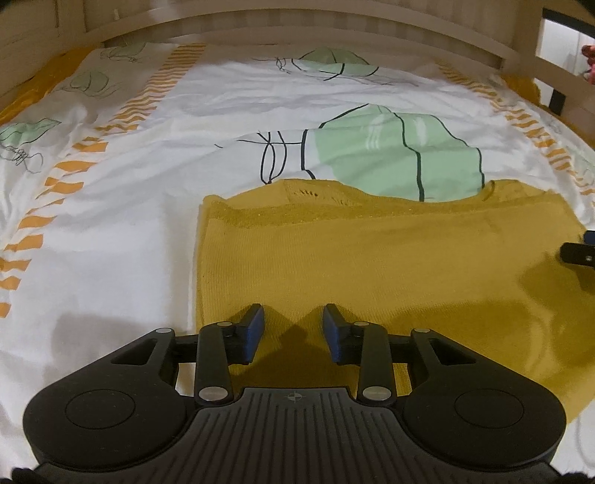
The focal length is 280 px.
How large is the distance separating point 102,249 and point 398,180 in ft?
0.864

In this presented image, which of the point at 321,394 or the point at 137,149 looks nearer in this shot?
the point at 321,394

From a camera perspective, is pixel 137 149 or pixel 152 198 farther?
pixel 137 149

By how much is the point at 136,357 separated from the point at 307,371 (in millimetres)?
78

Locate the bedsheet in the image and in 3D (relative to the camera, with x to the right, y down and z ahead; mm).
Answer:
(112,231), at (-141, -13, 181)

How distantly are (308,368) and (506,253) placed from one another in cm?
17.8

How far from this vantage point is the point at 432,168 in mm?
259

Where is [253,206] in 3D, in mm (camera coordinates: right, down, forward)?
(-31, -32, 206)

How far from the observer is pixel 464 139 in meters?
0.307

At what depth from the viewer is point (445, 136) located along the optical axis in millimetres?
305

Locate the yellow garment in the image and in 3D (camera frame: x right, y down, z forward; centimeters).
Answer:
(372,268), at (4.8, 1.2, 16.4)

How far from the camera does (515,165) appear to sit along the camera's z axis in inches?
10.95

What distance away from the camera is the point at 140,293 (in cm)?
14.9

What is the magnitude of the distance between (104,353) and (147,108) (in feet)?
1.408

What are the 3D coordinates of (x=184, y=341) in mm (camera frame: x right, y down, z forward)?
(-39, 33, 89)

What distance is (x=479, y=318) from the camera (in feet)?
0.447

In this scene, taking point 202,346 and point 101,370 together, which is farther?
point 202,346

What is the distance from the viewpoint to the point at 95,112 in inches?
14.72

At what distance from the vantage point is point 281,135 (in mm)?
281
